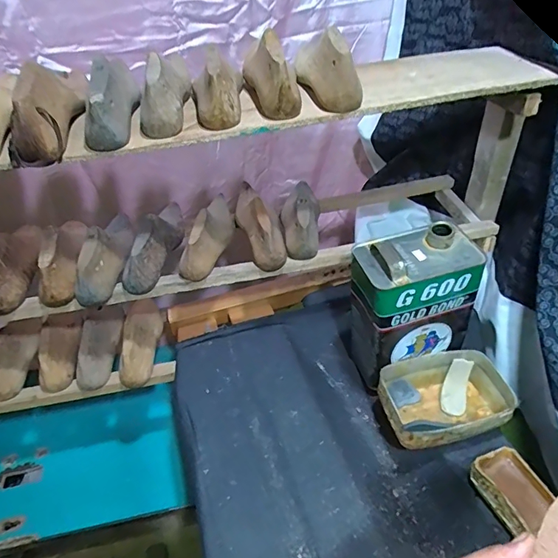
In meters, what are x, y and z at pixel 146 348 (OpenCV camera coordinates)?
(-0.248, 0.129, 0.822)

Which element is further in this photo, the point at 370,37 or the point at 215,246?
the point at 370,37

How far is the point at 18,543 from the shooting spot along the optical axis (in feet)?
2.78

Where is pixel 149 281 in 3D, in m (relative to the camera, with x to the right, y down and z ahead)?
(-0.204, 0.004, 0.694)

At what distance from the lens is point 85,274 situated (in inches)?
25.53

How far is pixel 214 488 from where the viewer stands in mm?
627

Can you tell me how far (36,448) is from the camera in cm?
100.5

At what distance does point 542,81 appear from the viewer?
0.63m

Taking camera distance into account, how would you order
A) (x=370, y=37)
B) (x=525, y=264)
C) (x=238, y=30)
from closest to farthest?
(x=525, y=264), (x=238, y=30), (x=370, y=37)

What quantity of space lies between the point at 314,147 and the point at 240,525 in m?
0.94

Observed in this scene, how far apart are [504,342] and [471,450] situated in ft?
1.17

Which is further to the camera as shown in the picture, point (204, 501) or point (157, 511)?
point (157, 511)

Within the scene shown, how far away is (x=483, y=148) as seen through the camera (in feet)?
2.65

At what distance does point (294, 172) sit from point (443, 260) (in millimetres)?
679

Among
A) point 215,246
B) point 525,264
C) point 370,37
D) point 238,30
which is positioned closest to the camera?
point 215,246

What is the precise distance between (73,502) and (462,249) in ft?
2.95

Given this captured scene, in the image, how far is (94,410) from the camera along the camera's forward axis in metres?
1.07

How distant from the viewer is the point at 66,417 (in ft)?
3.49

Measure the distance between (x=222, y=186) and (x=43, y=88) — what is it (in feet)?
2.01

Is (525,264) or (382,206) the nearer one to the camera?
(525,264)

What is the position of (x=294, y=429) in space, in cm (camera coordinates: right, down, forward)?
(2.5, 23.6, 69.1)

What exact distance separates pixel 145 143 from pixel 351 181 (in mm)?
796

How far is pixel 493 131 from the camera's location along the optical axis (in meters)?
0.77
